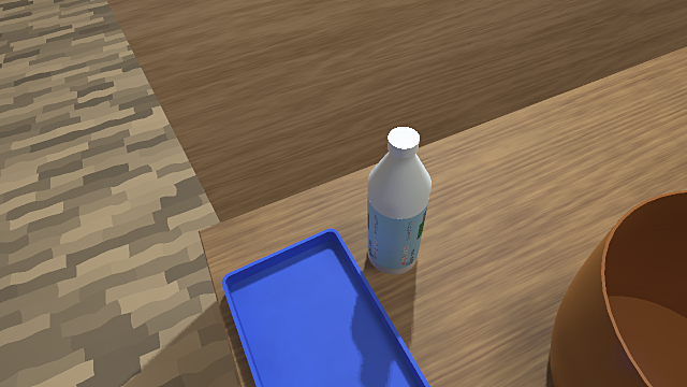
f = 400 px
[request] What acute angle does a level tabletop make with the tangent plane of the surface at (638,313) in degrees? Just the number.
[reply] 0
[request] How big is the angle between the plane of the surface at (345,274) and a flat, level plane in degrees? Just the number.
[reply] 0
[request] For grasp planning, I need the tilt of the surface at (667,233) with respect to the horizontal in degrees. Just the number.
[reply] 87
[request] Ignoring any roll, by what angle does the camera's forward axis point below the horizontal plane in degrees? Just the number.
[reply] 52
